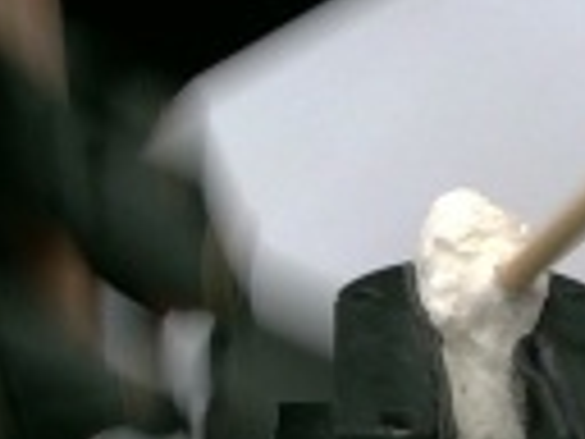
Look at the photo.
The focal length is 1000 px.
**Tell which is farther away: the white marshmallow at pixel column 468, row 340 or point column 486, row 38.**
Probably point column 486, row 38.

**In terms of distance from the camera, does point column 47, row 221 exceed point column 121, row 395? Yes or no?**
yes

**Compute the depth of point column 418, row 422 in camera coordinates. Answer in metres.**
It's 0.075m away.

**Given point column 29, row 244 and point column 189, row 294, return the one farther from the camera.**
Point column 29, row 244 is the more distant one.

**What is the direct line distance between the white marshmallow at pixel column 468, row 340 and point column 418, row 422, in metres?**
Around 0.015m, point to point.

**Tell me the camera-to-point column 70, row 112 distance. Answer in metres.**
The camera is 0.152m from point column 70, row 112.

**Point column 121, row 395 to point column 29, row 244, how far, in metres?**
~0.045m

